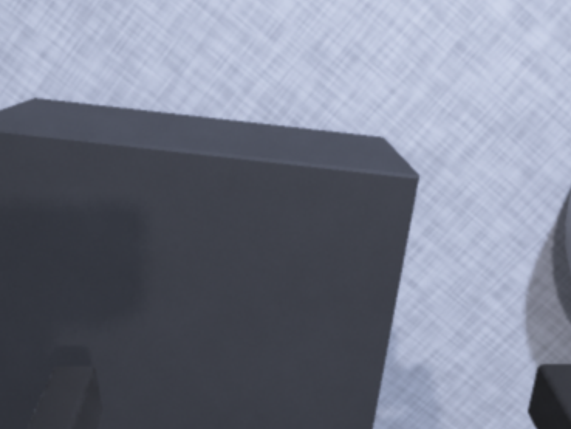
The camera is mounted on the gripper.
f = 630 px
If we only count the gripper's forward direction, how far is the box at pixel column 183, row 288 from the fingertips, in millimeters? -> 36 millimeters
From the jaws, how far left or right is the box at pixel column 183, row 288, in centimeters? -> 3.3 centimeters to the left
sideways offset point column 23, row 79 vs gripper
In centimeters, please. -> 9.2 centimeters to the left
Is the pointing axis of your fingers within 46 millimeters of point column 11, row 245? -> no
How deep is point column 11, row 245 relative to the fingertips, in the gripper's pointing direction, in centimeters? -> 3.8 centimeters
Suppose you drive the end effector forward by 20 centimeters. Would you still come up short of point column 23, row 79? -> no
